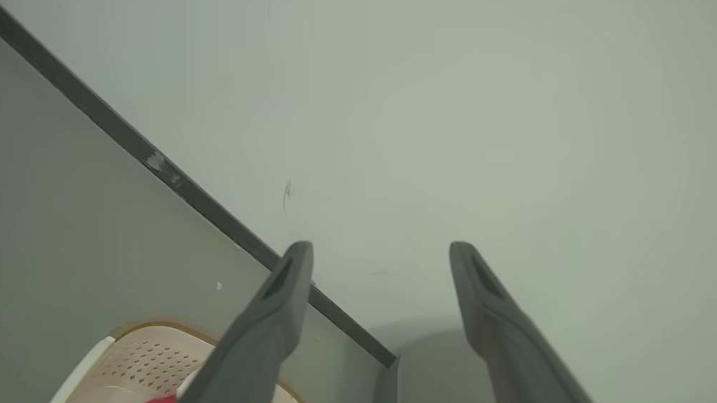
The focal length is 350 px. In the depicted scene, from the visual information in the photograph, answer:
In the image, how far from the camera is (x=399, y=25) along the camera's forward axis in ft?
1.652

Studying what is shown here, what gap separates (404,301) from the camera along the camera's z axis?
2.508 feet

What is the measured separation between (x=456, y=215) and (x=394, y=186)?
129 mm

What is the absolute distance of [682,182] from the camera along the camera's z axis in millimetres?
524

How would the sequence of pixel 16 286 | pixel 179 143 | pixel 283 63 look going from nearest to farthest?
pixel 16 286, pixel 283 63, pixel 179 143

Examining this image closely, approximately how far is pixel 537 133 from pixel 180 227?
64.4cm

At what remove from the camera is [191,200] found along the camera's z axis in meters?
0.703

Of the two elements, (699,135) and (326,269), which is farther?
(326,269)

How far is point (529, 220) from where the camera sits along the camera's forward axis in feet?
2.022

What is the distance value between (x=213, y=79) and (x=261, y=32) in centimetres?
11.6

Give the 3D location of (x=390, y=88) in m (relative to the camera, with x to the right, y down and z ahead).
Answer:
(0.051, -0.178, 0.550)

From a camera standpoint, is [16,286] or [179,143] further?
[179,143]

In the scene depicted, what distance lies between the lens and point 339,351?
80.2cm

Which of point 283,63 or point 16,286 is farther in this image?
point 283,63

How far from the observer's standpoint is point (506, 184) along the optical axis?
0.592m

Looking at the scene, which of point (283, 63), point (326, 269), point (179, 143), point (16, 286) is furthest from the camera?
point (326, 269)

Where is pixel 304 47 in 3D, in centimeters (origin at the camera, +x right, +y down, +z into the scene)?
(-8.2, -23.4, 54.2)

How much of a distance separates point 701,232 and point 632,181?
0.174 m

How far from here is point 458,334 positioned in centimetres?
71.3

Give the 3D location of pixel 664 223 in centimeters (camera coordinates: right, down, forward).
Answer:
(54.3, 3.9, 56.6)

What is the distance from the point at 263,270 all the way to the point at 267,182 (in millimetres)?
205

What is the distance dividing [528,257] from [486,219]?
0.399 ft

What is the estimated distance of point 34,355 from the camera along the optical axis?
40.6 cm
